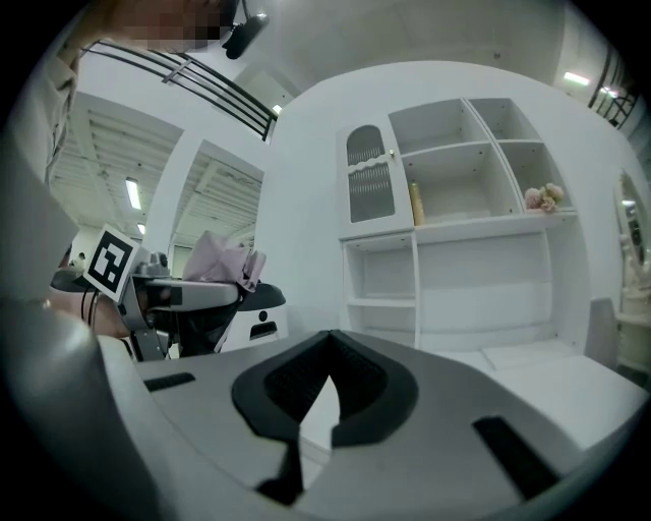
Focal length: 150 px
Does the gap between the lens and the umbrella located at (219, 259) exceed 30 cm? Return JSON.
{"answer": false}

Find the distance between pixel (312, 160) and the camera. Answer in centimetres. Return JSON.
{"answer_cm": 116.1}

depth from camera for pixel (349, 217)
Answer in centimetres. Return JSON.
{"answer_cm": 61.4}

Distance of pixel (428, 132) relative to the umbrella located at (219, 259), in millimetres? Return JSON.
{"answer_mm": 1097}

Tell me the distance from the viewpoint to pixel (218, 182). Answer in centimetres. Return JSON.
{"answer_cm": 190.5}

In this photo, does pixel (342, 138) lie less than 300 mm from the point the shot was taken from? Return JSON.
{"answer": false}

